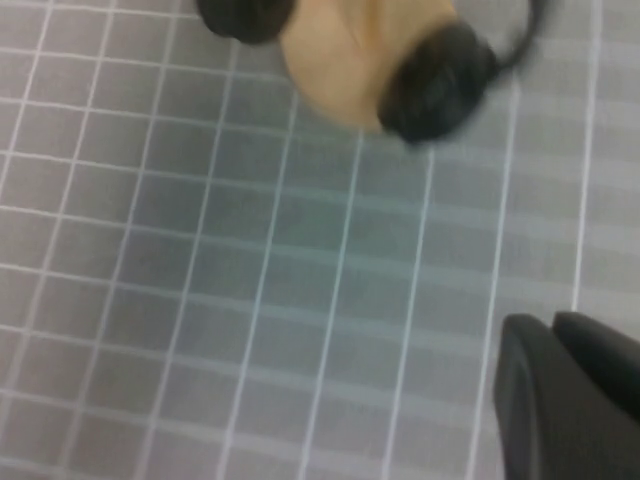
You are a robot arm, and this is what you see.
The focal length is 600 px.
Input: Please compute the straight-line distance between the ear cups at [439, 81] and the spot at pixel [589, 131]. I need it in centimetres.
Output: The distance is about 13.7 centimetres.
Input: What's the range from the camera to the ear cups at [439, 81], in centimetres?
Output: The ear cups at [439, 81] sits about 32.4 centimetres away.
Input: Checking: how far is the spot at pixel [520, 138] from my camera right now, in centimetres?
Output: About 40.2 centimetres.
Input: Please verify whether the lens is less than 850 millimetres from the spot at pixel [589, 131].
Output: yes
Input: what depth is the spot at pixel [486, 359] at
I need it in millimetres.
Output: It's about 373 millimetres away.
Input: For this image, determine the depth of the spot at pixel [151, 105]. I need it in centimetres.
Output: 43.0 centimetres from the camera.
